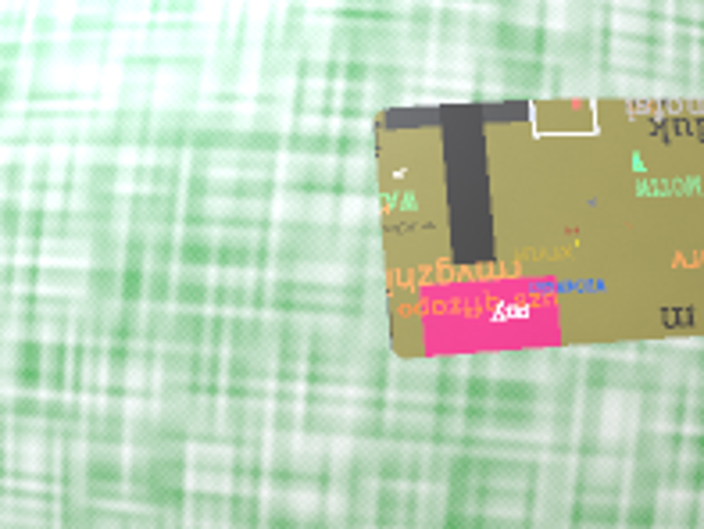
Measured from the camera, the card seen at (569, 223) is 0.17 metres away.
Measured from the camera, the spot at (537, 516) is 0.17 metres away.
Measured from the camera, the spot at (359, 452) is 0.17 metres away.
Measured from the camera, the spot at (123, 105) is 0.18 metres away.
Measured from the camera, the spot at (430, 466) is 0.17 metres away.
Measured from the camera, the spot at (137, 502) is 0.17 metres away.
